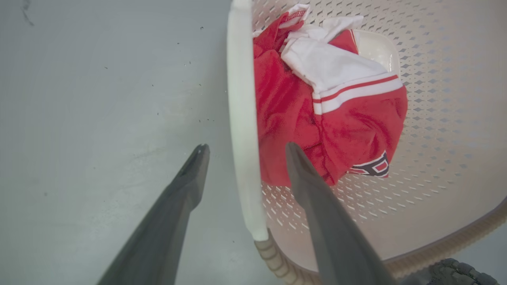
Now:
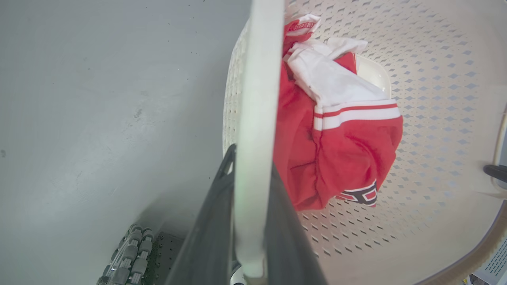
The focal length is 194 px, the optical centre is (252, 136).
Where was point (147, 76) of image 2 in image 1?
[138, 176]
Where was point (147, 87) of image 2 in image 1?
[143, 190]
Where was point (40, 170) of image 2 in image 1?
out of view
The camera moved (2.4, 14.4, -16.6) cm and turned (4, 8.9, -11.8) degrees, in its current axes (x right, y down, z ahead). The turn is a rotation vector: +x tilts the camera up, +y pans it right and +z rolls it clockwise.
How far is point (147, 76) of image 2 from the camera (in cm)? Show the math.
Same point in image 1: (138, 176)
Lens distortion: small
Corrected for the turn = (138, 176) rotated by (-4, -8.9, 11.8) degrees = (83, 165)
Parallax in y = 165 - 76 = 89 px
Pixels from centre = 165 - 136 = 29 px
Depth = (focal length * move down - pixels from centre * move ahead) / parallax = (194 * 14.4 - 29 * (-16.6)) / 89 = (2793.6 - (-481.4)) / 89 = 3275 / 89 = 36.8 cm
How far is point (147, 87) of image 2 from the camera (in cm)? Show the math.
Same point in image 1: (143, 190)
Lens distortion: small
Corrected for the turn = (143, 190) rotated by (-4, -8.9, 11.8) degrees = (85, 182)
Parallax in y = 182 - 87 = 95 px
Pixels from centre = 182 - 136 = 46 px
Depth = (focal length * move down - pixels from centre * move ahead) / parallax = (194 * 14.4 - 46 * (-16.6)) / 95 = (2793.6 - (-763.6)) / 95 = 3557.2 / 95 = 37.4 cm
